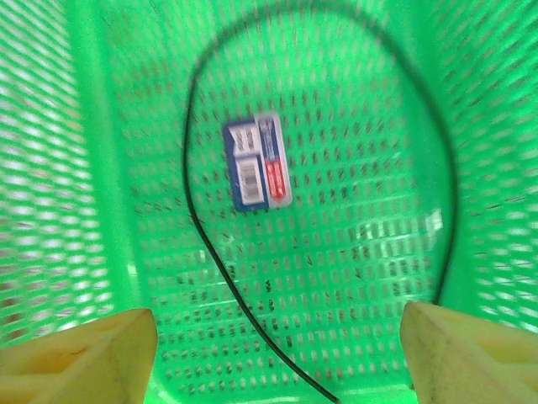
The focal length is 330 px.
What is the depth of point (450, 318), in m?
0.079
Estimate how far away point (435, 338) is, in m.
0.075
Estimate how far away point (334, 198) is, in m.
0.189
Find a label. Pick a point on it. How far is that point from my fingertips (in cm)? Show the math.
Where the fingertips would meet: at (278, 322), depth ≈ 9.4 cm
Label: at (253, 140), depth ≈ 19.2 cm
Forward = object depth − fingertip depth = 19.2 − 9.4 = 9.8 cm
Right of the fingertips ≈ -1.3 cm
Down from the fingertips ≈ -7.0 cm
Distance = √(forward² + right² + down²) = √(9.8² + (-1.3)² + (-7.0)²) = 12.1 cm
